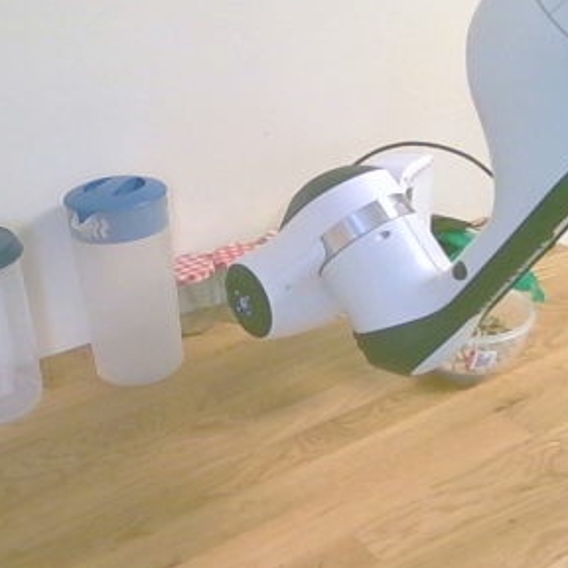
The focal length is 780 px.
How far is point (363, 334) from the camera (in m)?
0.62
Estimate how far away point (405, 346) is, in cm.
59.4
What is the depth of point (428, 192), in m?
0.80
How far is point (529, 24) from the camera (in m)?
0.44
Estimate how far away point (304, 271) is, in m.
0.64
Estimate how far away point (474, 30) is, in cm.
48.4
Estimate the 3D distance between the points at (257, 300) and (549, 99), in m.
0.29
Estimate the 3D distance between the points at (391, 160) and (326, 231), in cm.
18.7
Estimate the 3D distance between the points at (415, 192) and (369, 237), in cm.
19.0
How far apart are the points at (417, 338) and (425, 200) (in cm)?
24.6
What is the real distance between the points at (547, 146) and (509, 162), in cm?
2.6
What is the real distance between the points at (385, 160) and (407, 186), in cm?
3.6
